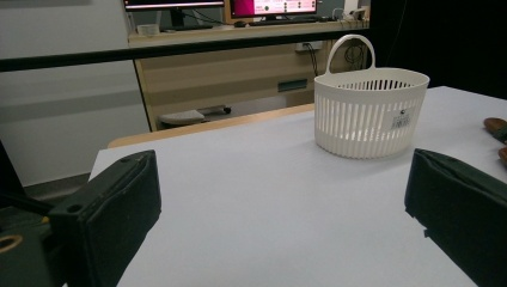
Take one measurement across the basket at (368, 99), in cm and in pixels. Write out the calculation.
Physical span ≈ 14.6 cm
Opposite edges: (316, 85), (418, 116)
Span in pixels = √((418 − 316)² + (116 − 85)²) = 107 px
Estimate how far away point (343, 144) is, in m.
0.36
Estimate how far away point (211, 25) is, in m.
1.63
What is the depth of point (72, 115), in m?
1.29
